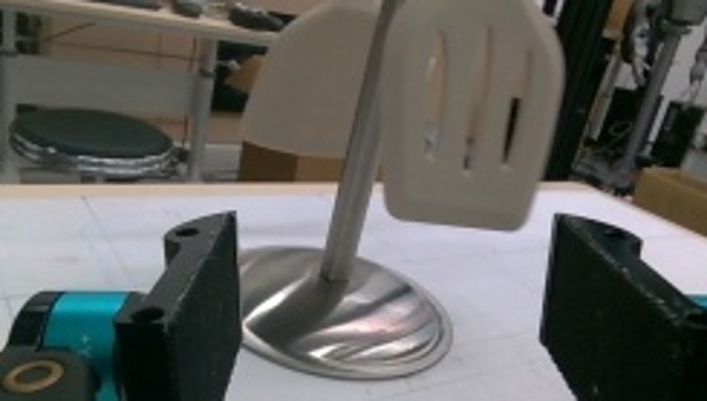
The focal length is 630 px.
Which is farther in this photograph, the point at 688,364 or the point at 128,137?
the point at 128,137

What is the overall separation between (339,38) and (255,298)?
14.6 cm

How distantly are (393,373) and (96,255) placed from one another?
0.191m

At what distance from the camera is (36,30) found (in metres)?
2.236

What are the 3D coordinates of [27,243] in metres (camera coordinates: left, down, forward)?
(0.194, 0.026, 0.365)

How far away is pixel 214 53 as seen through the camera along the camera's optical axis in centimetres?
202.1

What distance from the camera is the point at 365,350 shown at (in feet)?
1.064

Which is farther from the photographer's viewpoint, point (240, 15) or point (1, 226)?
point (240, 15)

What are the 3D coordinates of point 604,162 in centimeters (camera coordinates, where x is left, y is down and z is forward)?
(-137.6, -20.3, 349.4)

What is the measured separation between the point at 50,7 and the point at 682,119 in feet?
11.157

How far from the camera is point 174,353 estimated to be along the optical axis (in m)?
0.069

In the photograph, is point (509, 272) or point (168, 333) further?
point (509, 272)

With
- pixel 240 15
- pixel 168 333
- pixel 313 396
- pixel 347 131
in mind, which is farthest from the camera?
pixel 240 15

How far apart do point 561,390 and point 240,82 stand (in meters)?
1.740

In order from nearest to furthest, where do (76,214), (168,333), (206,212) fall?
1. (168,333)
2. (76,214)
3. (206,212)

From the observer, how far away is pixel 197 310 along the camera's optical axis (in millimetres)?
79

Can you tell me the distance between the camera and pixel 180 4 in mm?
1706

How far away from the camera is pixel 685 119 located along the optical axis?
11.983 feet

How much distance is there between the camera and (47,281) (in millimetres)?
332

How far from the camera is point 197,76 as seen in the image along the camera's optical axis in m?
2.010

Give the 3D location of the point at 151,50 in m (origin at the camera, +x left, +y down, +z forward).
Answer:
(0.766, -0.566, 2.377)

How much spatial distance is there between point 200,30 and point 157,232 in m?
1.260

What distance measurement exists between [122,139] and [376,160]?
1.076 meters
